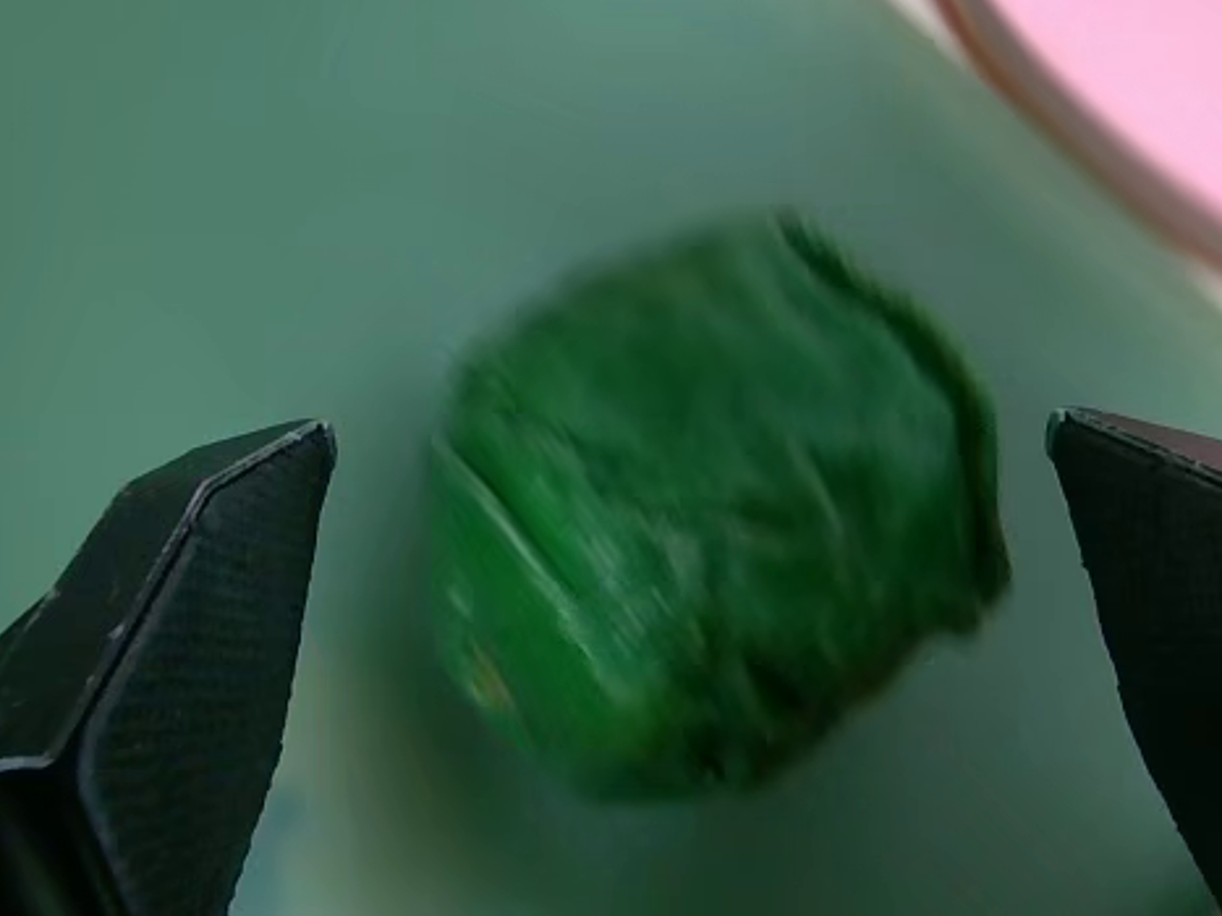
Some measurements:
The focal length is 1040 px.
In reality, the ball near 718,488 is 2.3 in wide.
